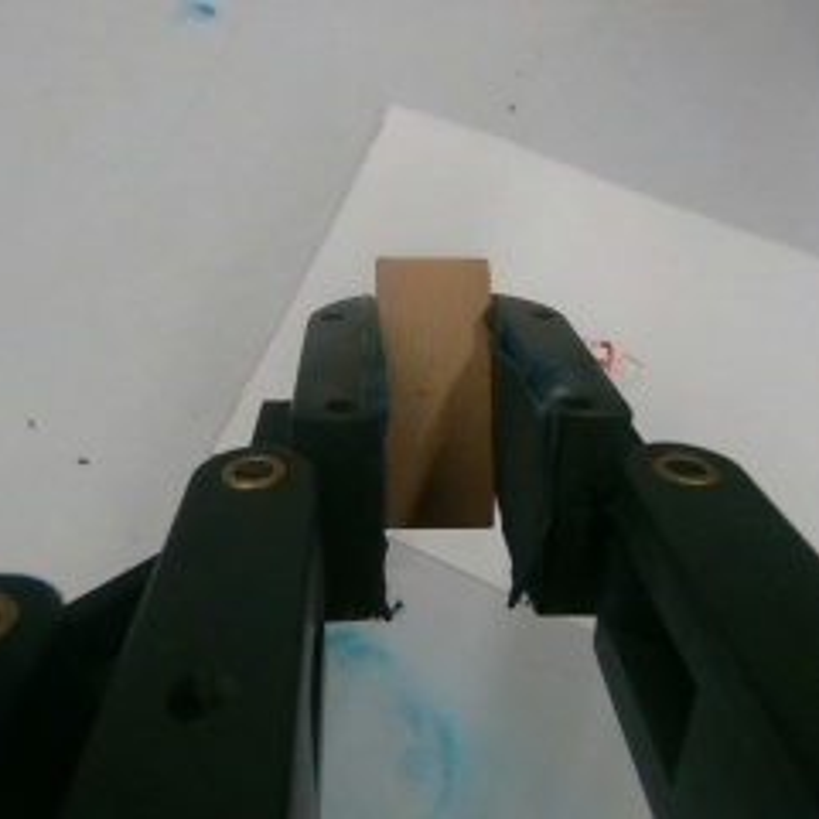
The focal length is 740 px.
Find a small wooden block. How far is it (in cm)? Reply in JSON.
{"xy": [435, 387], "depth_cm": 9.8}
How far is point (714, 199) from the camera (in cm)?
18.8
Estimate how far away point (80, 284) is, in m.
0.200
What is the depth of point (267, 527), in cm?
6.5
